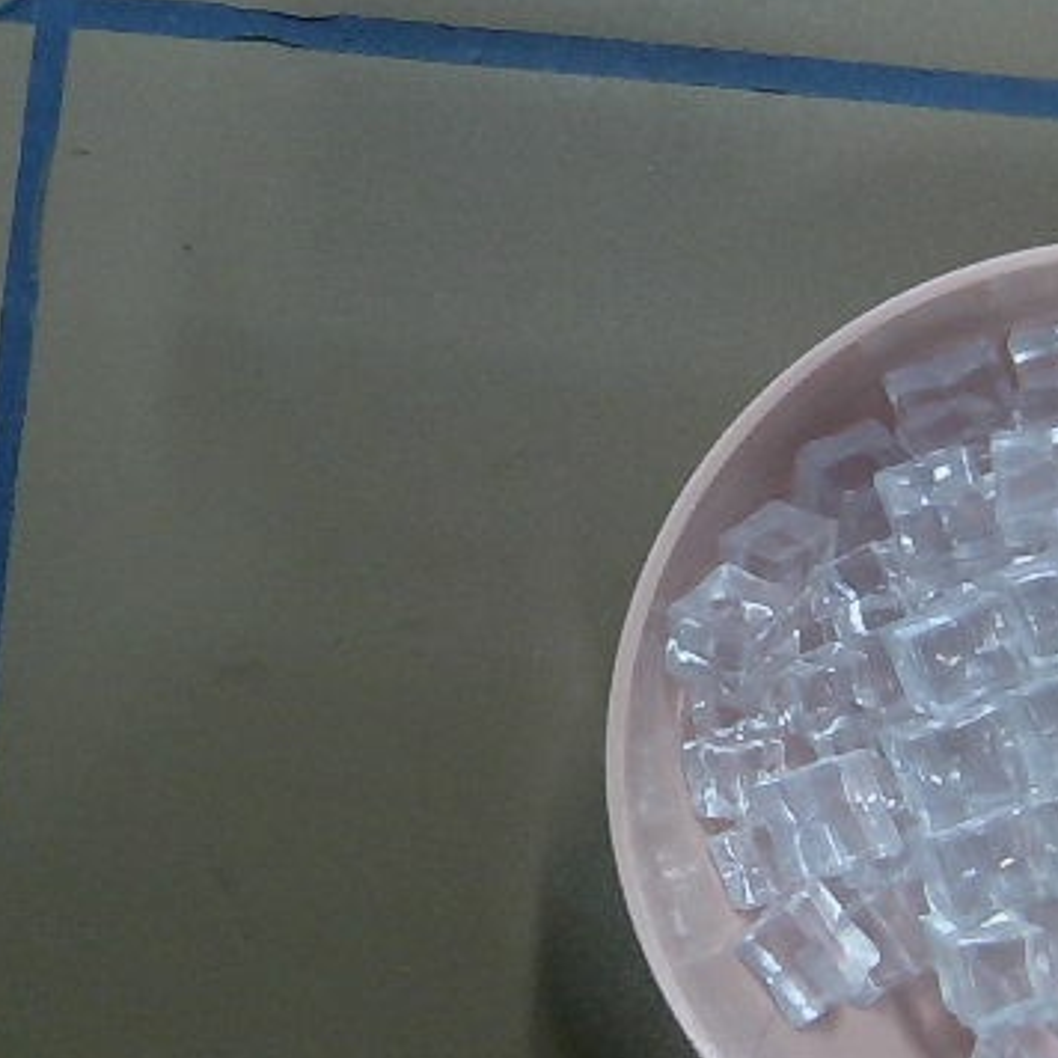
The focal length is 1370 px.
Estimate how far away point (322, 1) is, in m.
0.365
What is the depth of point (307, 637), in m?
0.367
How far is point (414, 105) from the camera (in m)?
0.364
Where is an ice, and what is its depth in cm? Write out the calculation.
Pixel: (952, 396)
Edge pixels: (897, 411), (1009, 381)
Size in the image = √((1009 − 897)² + (411 − 381)²) = 116 px
True size ≈ 2.4 cm
Distance from the camera = focal length × true size ÷ size in the image = 1370 × 2.4 ÷ 116 = 28.3 cm
